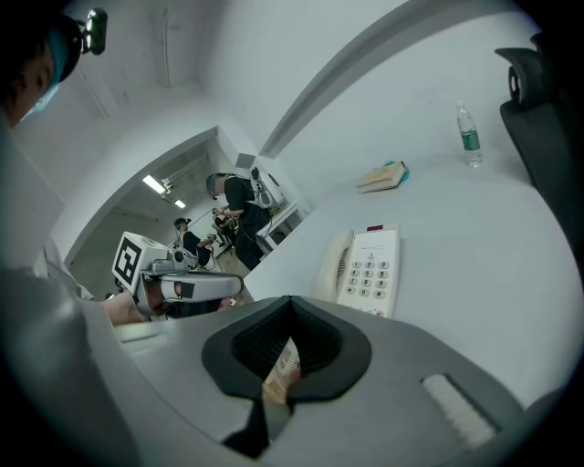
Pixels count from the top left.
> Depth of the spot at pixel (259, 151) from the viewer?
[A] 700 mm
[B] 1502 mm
B
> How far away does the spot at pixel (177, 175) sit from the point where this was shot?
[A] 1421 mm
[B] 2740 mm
B
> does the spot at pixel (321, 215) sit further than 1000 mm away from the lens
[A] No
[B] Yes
A
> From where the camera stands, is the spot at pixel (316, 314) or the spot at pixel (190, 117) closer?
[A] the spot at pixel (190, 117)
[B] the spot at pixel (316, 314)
B
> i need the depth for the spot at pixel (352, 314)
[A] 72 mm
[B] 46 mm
A
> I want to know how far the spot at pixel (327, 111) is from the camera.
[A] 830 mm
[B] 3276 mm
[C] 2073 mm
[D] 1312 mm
A
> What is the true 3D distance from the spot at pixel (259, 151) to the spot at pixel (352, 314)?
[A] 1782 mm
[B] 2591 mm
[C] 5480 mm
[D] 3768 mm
A
